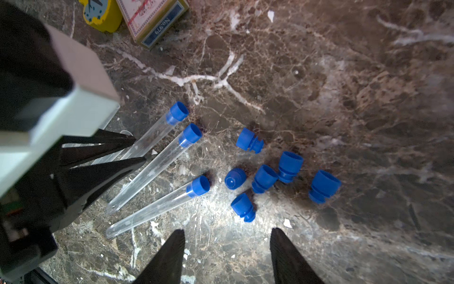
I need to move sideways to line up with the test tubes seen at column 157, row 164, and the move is 7.3cm to the left.
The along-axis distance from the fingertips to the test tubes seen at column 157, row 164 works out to 7.9cm.
